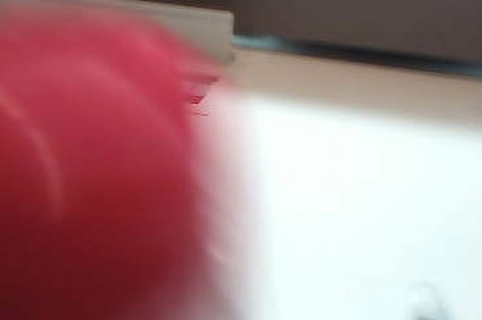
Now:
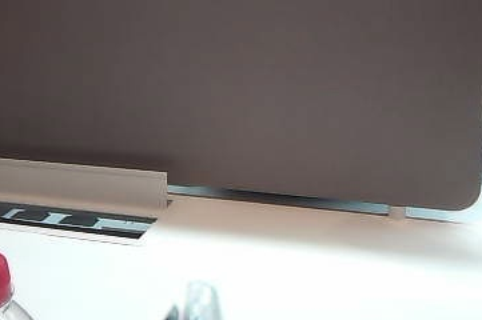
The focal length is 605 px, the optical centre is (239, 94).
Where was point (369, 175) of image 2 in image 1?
out of view
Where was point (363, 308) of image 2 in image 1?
out of view
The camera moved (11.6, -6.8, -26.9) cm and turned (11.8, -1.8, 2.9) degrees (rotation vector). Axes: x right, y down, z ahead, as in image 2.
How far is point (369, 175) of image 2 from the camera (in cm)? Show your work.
Match in image 1: out of view, so can't triangulate
Depth ≈ 80.9 cm
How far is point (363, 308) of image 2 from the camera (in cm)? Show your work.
Match in image 1: out of view, so can't triangulate
Depth ≈ 63.4 cm
